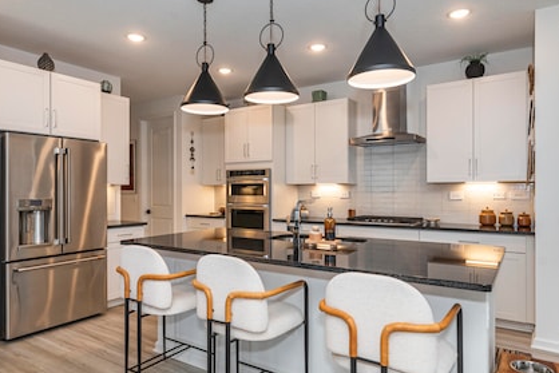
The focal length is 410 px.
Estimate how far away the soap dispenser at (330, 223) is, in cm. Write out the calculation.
Edges: (330, 206), (330, 240)
Real span ~ 23.4 cm
Apparent span = 240 - 206 = 34 px
Distance = focal length * real span / apparent span = 410 * 23.4 / 34 = 282.2 cm
